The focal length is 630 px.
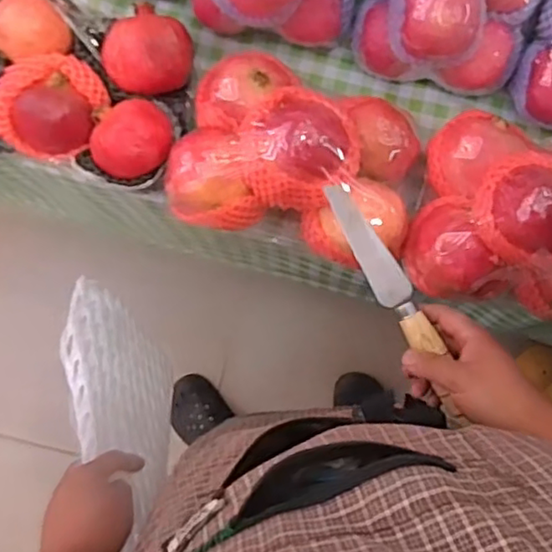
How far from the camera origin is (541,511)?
0.247 meters

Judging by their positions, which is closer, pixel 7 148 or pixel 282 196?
pixel 282 196

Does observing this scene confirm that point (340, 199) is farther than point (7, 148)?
No

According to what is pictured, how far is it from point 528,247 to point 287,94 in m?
0.276

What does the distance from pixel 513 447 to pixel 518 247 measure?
31.4 centimetres

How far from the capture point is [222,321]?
55.73 inches

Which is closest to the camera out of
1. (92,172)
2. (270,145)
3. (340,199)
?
(340,199)

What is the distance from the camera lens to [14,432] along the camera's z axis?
156.8 cm

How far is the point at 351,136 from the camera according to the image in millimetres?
611

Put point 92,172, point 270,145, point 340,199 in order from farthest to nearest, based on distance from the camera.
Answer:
point 92,172
point 270,145
point 340,199

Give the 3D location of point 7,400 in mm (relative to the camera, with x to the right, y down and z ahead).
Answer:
(-615, 277, 1563)

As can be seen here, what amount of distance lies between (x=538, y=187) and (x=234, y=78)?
31.8 centimetres

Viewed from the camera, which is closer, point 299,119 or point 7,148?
point 299,119

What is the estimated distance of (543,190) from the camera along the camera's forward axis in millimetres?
549

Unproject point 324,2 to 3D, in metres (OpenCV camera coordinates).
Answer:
(0.052, -0.292, 0.642)

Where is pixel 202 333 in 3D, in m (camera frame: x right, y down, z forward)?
(-0.155, 0.118, 1.428)

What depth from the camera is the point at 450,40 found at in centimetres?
56.9

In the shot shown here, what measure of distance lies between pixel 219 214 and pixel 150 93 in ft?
0.508

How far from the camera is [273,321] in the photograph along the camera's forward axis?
1432mm

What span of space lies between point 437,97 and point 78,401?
504 mm

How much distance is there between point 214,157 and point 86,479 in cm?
30.9

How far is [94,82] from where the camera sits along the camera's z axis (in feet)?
2.147

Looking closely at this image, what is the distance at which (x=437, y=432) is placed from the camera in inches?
12.62
